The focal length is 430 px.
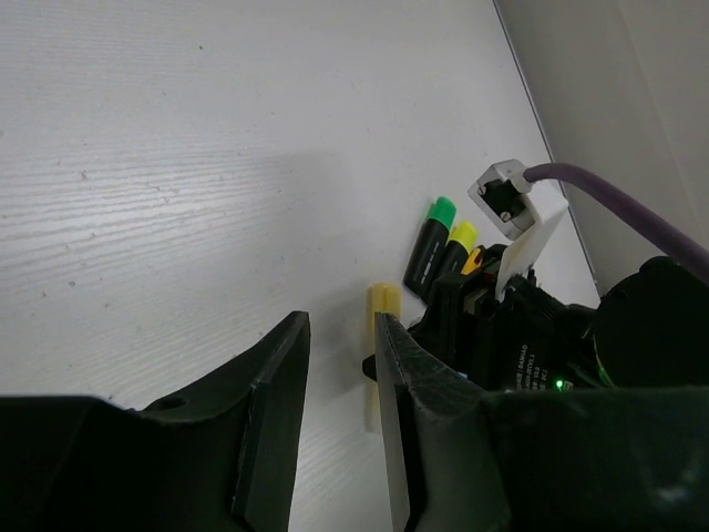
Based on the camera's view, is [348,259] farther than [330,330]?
Yes

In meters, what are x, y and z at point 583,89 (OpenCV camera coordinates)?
(0.344, -0.279, 0.654)

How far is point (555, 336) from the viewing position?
0.23 metres

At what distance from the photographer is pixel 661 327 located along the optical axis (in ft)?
0.50

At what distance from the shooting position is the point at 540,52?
0.68 m

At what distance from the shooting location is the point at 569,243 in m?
0.63

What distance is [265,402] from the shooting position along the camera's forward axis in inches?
3.14

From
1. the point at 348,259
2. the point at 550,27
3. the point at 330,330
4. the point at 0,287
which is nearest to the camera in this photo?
the point at 0,287

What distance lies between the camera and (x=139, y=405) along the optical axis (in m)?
0.23

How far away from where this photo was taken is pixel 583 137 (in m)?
0.67

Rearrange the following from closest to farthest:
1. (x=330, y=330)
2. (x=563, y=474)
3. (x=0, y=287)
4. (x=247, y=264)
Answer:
(x=563, y=474)
(x=0, y=287)
(x=247, y=264)
(x=330, y=330)

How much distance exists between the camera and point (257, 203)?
1.007 ft

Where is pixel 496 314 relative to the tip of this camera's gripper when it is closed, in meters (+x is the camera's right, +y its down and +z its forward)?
(0.082, 0.007, 0.089)

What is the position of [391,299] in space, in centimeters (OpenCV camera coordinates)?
(2.8, 2.3, 36.4)

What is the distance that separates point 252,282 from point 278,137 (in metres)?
0.12

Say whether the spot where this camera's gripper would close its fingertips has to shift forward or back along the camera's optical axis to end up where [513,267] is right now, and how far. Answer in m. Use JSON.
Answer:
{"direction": "forward", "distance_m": 0.100}

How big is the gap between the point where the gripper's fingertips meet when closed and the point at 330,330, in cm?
17.6

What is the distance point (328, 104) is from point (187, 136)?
0.14 m

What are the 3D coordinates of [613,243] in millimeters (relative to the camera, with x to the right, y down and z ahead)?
(405, -46, 681)

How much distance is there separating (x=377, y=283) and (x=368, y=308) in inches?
0.99

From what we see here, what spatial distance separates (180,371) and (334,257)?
0.14 metres

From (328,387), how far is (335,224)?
0.415ft

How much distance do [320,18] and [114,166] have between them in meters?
0.25

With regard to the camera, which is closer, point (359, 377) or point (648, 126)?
point (359, 377)

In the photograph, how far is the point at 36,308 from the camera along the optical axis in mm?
212

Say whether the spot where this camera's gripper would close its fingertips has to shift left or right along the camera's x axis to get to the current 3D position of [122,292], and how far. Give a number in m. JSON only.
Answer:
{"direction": "left", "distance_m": 0.124}
